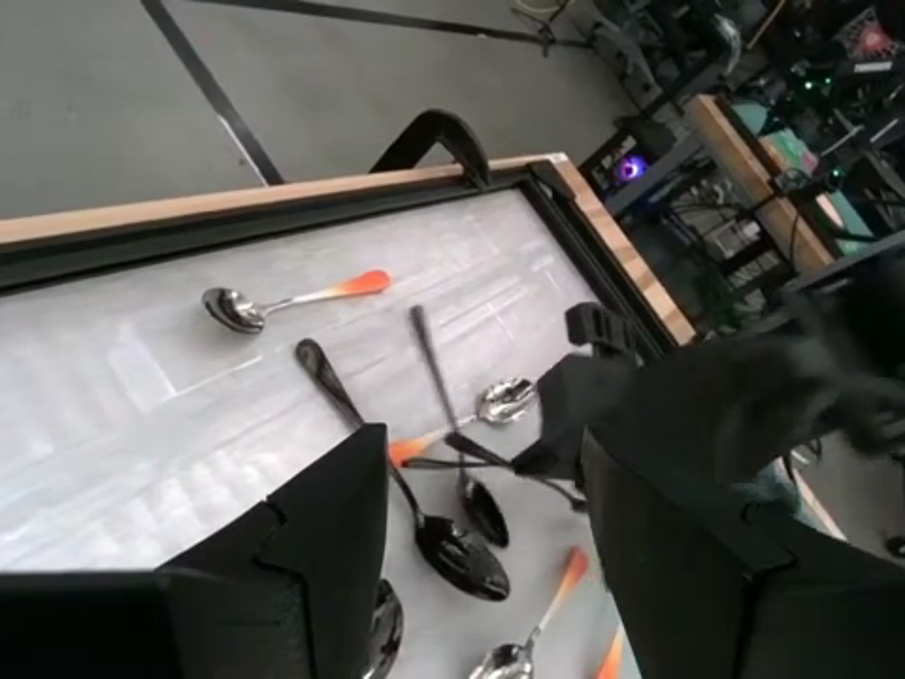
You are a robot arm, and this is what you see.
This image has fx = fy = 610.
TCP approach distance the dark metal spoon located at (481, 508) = 0.25 m
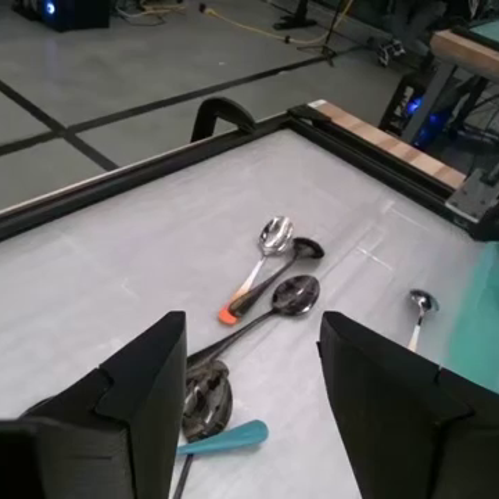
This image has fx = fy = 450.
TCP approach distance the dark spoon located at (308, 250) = 0.39 m
